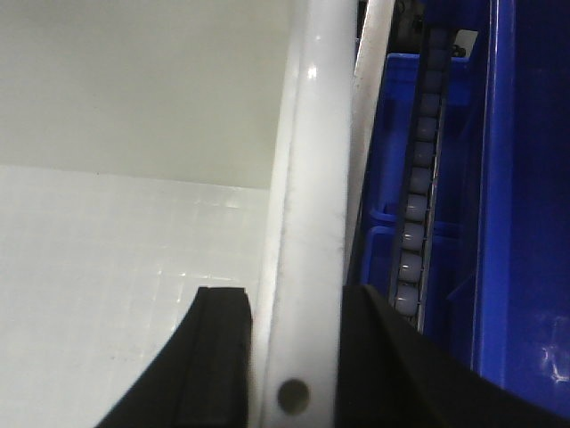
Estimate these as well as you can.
From where the picture was taken, the point at (x=245, y=308) is about 10.4 centimeters away.
The difference in camera distance, the point at (x=126, y=132) minus the point at (x=265, y=374), is 20.1 centimeters.
From the lens, the point at (x=330, y=49) is about 12.9 centimeters away.
Looking through the camera, the point at (x=528, y=144) is about 47.5 centimeters away.
The point at (x=84, y=103) is more remote from the camera than the point at (x=297, y=42) by 12.6 centimeters.
